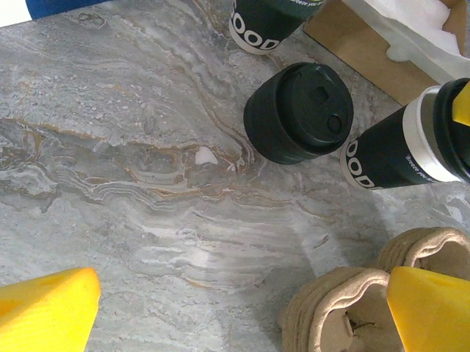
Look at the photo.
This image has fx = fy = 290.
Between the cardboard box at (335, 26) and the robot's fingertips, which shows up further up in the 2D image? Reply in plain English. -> In the 2D image, the cardboard box at (335, 26) appears further up.
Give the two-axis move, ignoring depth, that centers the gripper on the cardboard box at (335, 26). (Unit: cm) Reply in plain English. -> The horizontal and vertical correction to target the cardboard box at (335, 26) is 11.0cm right and 8.7cm up.
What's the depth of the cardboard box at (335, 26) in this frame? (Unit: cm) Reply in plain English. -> The range from the camera to the cardboard box at (335, 26) is 33.9cm.
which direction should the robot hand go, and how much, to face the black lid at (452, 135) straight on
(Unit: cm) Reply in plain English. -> In the wrist camera view, aligning the jaws with the black lid at (452, 135) takes a move of 16.1cm right and 0.6cm up.
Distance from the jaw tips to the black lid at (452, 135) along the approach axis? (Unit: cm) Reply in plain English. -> The remaining forward travel before the fingers are even with the black lid at (452, 135) is 14.3cm.
